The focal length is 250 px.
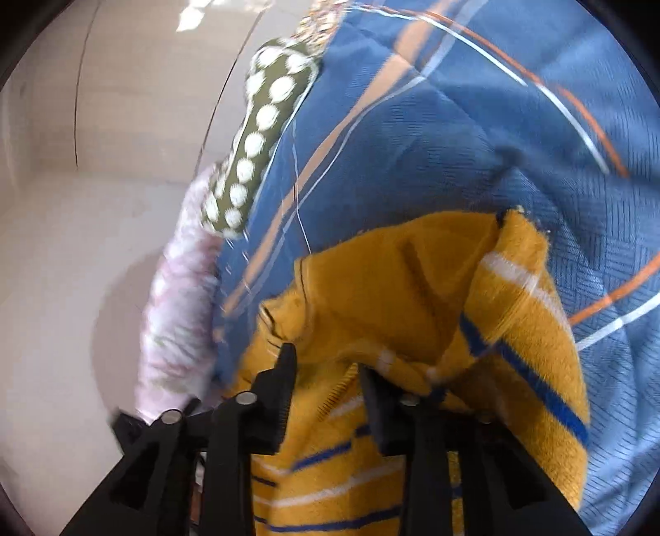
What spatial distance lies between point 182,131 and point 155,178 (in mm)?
562

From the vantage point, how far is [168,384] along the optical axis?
47.5cm

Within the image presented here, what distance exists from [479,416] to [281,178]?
34.0cm

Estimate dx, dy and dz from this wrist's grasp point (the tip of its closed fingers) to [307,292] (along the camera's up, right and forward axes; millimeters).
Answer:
(30, -15, 59)

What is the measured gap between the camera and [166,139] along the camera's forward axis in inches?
59.04

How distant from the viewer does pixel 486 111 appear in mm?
81

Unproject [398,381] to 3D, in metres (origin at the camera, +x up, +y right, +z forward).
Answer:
(-0.034, 0.025, 0.082)

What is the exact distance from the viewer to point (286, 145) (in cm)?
32.8

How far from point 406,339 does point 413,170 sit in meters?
0.090

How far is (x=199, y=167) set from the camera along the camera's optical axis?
184.1cm

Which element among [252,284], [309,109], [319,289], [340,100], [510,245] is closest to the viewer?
[510,245]

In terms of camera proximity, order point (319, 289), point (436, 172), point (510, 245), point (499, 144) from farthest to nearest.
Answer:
point (319, 289) > point (436, 172) > point (499, 144) > point (510, 245)

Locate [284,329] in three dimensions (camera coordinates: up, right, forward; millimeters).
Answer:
(-46, -42, 251)

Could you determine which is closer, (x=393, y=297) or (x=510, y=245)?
(x=510, y=245)

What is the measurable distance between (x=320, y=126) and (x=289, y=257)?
0.499ft

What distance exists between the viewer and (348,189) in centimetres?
17.8

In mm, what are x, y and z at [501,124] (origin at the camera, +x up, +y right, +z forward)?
(70, 77, 75)

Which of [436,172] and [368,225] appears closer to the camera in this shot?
[436,172]

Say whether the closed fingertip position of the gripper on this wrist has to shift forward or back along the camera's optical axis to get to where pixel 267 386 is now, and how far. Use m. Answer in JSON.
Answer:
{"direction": "back", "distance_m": 0.047}

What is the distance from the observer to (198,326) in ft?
1.976

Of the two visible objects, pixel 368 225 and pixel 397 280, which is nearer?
pixel 397 280

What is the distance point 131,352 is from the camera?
3.759 feet

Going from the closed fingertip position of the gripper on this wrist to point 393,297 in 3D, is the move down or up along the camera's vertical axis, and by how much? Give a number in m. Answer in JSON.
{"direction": "up", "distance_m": 0.030}

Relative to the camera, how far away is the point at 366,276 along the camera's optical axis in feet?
0.431

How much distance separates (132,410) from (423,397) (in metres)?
1.600

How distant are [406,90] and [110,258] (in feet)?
6.446

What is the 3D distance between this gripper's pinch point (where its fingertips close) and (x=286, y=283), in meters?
0.150
